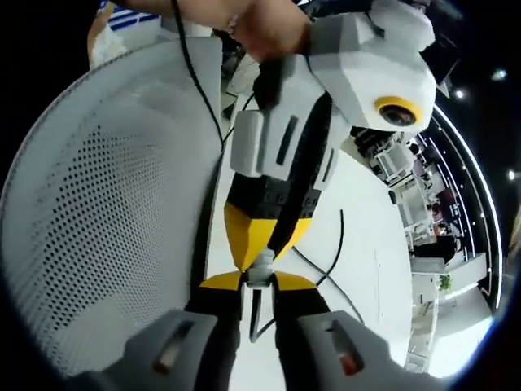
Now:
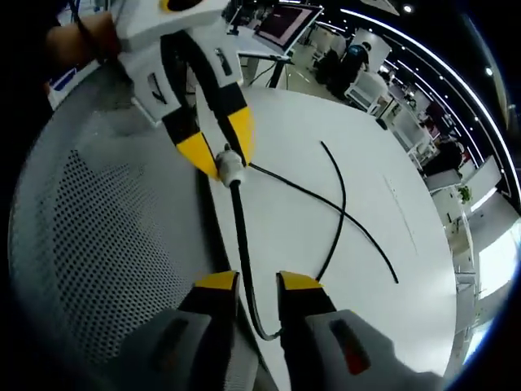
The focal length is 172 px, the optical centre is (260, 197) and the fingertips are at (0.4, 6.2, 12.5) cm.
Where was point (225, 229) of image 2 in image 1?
[216, 245]
